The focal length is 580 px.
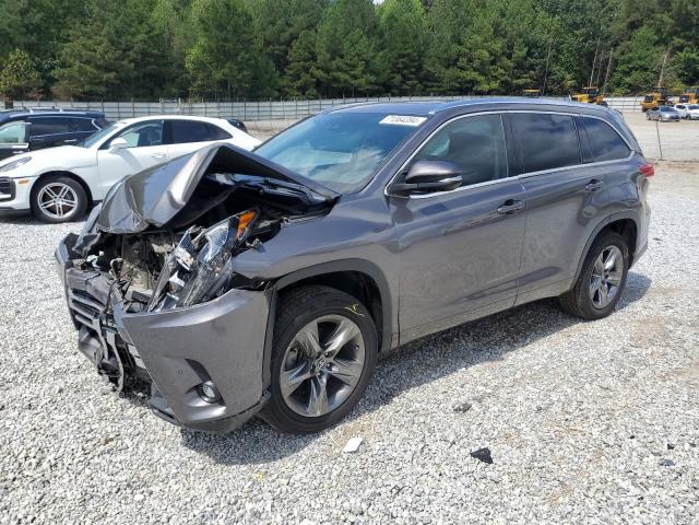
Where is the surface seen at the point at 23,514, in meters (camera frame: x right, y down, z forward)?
(-1.45, 1.12, 2.56)

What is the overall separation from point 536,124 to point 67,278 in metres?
3.34

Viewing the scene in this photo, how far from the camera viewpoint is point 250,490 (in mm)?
2754

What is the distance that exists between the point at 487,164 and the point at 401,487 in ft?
7.16

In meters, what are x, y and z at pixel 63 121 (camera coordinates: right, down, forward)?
(-5.50, -2.70, 11.12)

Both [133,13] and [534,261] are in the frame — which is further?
[133,13]

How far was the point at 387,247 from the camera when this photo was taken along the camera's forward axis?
3244 mm

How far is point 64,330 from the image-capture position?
14.8ft

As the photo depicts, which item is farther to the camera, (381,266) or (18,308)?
(18,308)

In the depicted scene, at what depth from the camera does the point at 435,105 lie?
393 centimetres

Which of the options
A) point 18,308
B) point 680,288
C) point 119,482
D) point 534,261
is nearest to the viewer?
point 119,482

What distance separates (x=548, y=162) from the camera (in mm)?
4273

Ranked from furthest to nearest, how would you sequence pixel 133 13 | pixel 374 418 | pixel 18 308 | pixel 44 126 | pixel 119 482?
pixel 133 13
pixel 44 126
pixel 18 308
pixel 374 418
pixel 119 482

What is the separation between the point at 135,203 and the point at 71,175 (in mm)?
6393

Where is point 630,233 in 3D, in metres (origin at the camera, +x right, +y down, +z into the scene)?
(2.47, -0.25, 5.07)

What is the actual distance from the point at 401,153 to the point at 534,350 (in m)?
1.90

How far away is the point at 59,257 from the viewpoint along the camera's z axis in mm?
3562

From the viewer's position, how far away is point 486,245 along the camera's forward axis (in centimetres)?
377

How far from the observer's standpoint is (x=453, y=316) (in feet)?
12.3

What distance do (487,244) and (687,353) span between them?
189 cm

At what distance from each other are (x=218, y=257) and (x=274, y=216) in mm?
443

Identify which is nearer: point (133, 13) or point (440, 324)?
point (440, 324)

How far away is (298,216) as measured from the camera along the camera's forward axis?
3.04 metres
